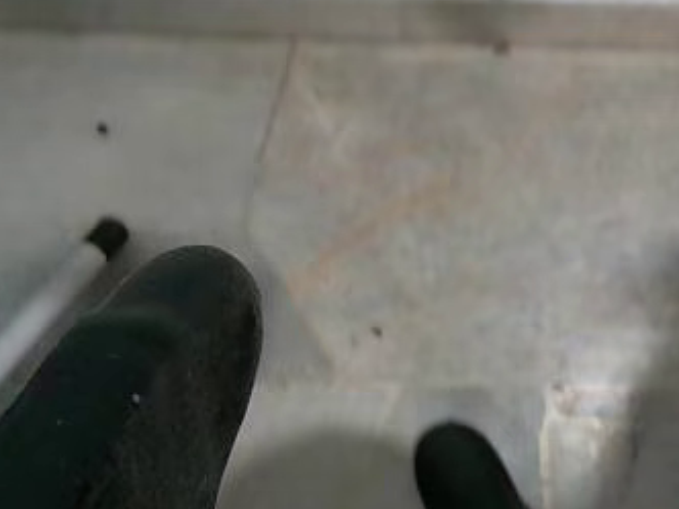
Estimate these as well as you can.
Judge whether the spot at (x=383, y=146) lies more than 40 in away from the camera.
no

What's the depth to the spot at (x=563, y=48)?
27.0 in

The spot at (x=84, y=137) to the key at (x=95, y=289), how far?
The camera can't see the key from here.

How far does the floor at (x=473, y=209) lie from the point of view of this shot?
26.7 in

